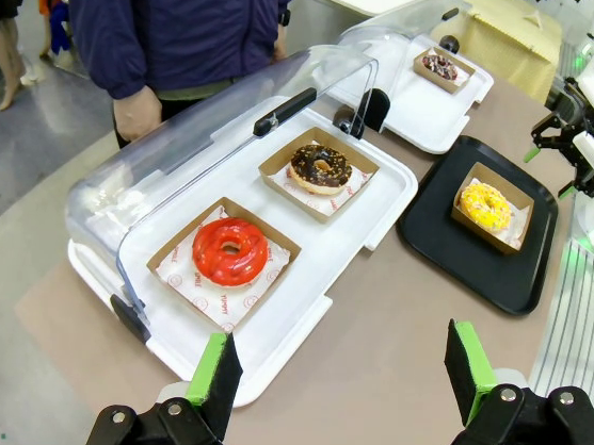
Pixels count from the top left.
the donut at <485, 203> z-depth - 58.6 cm
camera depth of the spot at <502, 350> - 46.7 cm
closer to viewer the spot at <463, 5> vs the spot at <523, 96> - the spot at <463, 5>
